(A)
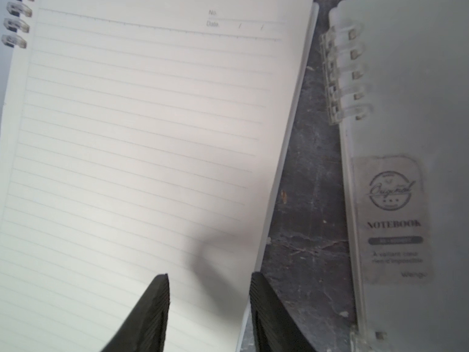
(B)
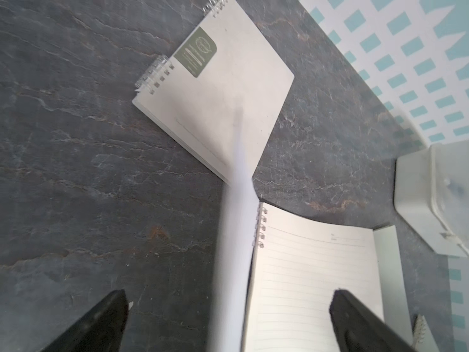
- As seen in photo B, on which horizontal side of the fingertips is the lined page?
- right
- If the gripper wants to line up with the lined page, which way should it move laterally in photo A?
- left
